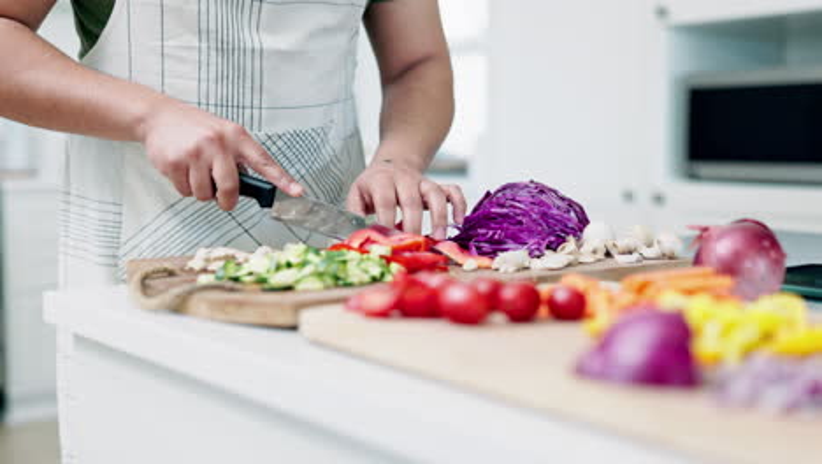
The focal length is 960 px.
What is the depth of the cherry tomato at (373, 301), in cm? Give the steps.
Edge pixels: (346, 301), (398, 301)
True size ≈ 4.0 cm
Size in the image = 398 - 346 = 52 px
Depth = focal length × true size / size in the image = 960 × 4.0 / 52 = 73.8 cm
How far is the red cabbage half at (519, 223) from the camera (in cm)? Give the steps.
Edge pixels: (463, 221), (589, 221)
True size ≈ 15.6 cm
Size in the image = 589 - 463 = 126 px
Depth = focal length × true size / size in the image = 960 × 15.6 / 126 = 118.9 cm
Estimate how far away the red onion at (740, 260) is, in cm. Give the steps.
Edge pixels: (693, 259), (786, 259)
True size ≈ 8.1 cm
Size in the image = 786 - 693 = 93 px
Depth = focal length × true size / size in the image = 960 × 8.1 / 93 = 83.6 cm
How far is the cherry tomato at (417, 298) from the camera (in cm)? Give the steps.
Edge pixels: (397, 302), (436, 302)
True size ≈ 3.0 cm
Size in the image = 436 - 397 = 39 px
Depth = focal length × true size / size in the image = 960 × 3.0 / 39 = 73.8 cm
